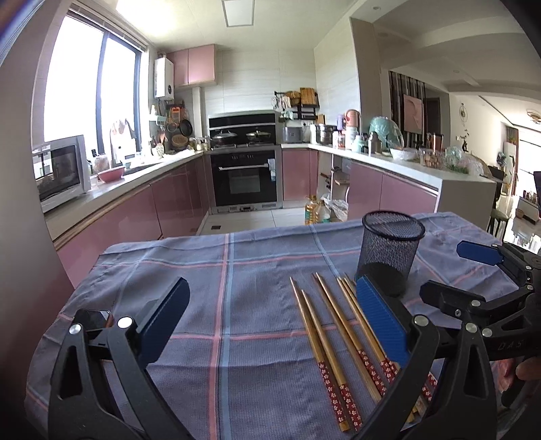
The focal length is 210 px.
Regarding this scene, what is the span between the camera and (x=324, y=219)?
186.6 cm

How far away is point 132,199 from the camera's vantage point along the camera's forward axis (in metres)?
0.77

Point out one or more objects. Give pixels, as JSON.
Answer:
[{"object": "mesh cup", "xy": [389, 250]}]

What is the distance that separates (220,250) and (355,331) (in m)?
0.26

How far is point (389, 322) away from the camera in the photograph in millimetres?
71

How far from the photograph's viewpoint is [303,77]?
2.48 m

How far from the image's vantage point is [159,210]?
1075 mm

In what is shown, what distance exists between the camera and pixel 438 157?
769mm

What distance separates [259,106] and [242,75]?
1.779 ft

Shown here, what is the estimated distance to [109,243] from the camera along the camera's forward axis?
22.48 inches

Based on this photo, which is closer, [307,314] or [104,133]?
[307,314]

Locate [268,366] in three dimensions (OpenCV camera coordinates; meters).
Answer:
(-0.003, 0.141, 0.163)

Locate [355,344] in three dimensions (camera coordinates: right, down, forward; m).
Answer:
(0.087, 0.132, 0.177)

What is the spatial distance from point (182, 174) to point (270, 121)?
1563mm

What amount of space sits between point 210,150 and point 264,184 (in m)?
0.77

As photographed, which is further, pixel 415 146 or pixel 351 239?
pixel 415 146

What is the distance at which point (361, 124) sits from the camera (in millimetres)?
1628

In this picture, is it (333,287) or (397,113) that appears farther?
(397,113)
